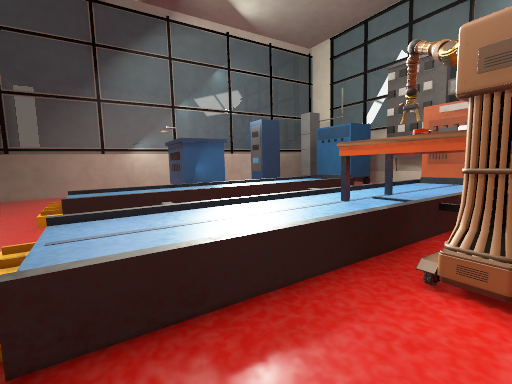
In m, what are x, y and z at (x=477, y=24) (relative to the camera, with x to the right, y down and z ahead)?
(1.029, -0.778, 1.241)

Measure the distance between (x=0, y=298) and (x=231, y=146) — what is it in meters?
7.91

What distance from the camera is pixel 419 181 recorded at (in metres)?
4.51

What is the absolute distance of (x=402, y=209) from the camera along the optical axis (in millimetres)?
1979

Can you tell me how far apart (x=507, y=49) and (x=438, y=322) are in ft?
3.94

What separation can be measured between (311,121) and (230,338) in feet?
28.16

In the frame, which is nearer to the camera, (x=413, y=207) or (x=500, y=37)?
(x=500, y=37)

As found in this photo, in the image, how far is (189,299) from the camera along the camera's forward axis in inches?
44.83

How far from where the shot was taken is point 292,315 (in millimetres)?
1154

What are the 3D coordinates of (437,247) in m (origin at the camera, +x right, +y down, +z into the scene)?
(1.351, 0.413, 1.988)

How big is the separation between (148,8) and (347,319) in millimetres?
8583

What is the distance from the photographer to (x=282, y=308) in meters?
1.21

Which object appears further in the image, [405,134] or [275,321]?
[405,134]

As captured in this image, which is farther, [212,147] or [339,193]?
[212,147]

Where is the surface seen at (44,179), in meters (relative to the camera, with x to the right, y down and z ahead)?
(-4.772, -0.282, 6.028)

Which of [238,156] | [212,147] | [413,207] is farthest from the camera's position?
[238,156]

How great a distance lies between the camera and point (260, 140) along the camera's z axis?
7292mm

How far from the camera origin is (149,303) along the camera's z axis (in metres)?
1.05

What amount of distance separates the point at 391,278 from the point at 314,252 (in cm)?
44.5

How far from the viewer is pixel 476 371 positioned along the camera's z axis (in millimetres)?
824

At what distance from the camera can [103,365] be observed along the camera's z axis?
0.89 metres

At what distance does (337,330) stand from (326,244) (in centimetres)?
58.3

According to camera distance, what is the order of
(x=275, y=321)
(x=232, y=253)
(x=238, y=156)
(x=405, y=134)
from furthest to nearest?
(x=238, y=156), (x=405, y=134), (x=232, y=253), (x=275, y=321)
